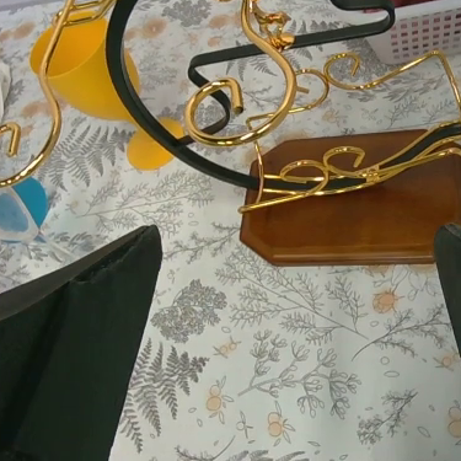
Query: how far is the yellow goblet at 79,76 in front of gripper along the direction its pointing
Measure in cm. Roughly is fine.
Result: 25 cm.
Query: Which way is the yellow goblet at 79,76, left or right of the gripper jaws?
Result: Left.
